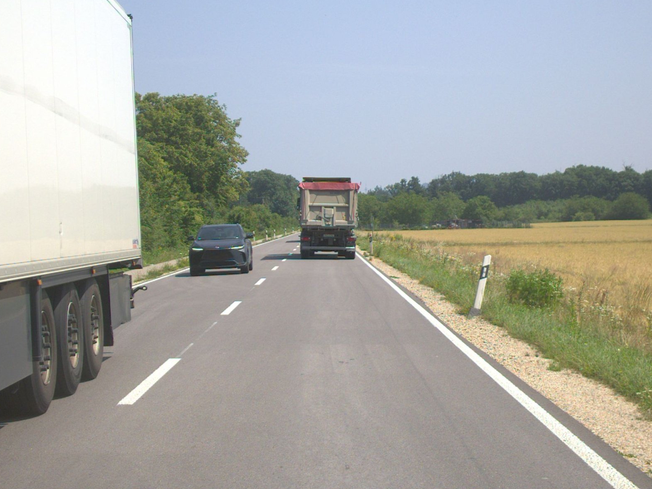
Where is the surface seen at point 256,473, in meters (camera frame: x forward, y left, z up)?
(8.69, 0.43, -1.40)

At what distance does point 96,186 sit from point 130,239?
2013mm

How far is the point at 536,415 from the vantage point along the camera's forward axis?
445 inches

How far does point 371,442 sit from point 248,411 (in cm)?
175

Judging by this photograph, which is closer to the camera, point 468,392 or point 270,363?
point 468,392

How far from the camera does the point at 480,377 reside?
14138 mm

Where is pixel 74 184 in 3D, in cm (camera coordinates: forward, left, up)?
(1189, 211, 50)

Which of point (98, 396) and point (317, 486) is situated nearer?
point (317, 486)

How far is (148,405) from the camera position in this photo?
11.9 m

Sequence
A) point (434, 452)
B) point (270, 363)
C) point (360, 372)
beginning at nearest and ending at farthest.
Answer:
point (434, 452) < point (360, 372) < point (270, 363)

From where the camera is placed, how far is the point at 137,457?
929cm

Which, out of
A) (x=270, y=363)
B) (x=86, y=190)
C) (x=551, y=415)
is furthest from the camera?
(x=270, y=363)

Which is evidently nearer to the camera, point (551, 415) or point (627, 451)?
point (627, 451)

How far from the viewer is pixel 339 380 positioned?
547 inches

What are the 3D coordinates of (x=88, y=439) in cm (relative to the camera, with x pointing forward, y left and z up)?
(1011, 169, -138)

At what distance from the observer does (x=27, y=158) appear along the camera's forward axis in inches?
397

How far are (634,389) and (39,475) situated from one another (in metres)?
6.58

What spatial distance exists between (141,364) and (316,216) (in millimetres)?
45731

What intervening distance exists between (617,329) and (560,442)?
9960 millimetres

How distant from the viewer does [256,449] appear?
9624 mm

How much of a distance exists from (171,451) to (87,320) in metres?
3.70

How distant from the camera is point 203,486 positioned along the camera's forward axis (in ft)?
27.2

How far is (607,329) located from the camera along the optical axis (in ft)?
64.3
